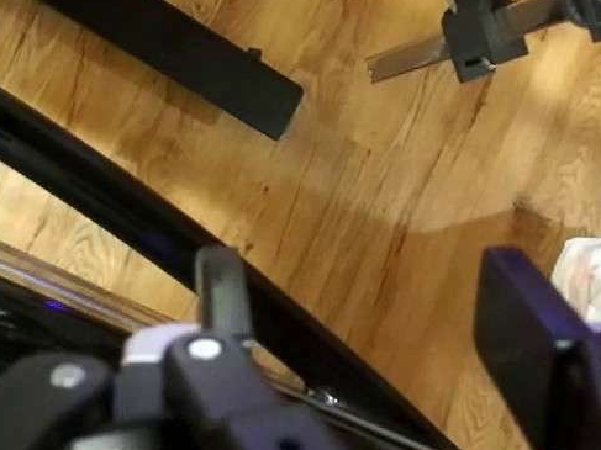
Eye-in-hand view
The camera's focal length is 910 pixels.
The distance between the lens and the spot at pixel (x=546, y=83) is 1.45 meters.
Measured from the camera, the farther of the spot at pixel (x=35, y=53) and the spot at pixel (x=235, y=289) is the spot at pixel (x=35, y=53).
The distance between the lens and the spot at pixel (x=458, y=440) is 1.40 meters.
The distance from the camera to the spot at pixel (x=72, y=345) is 0.26 meters.
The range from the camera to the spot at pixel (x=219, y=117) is 1.23 meters.
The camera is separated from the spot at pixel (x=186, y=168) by 1.22 meters.
